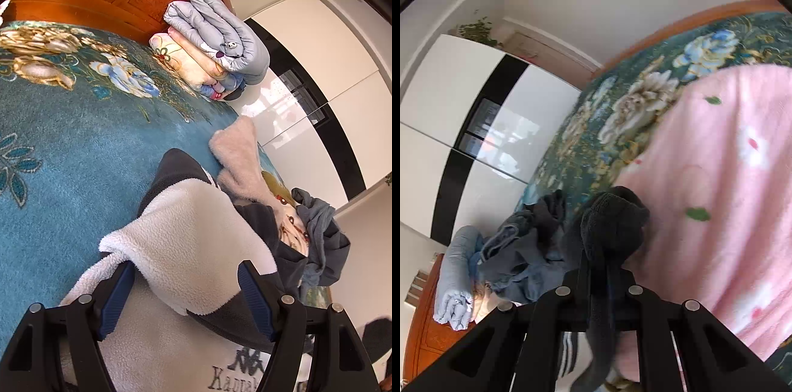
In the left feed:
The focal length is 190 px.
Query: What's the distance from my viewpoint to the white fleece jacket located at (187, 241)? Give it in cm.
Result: 12.8 cm.
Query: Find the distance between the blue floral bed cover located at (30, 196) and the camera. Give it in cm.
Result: 8.9 cm.
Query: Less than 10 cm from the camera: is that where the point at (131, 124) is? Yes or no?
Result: No.
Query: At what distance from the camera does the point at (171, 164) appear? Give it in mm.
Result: 200 mm.
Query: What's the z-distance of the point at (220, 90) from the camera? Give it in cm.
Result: 89.7 cm.
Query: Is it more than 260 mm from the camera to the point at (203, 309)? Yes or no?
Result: No.
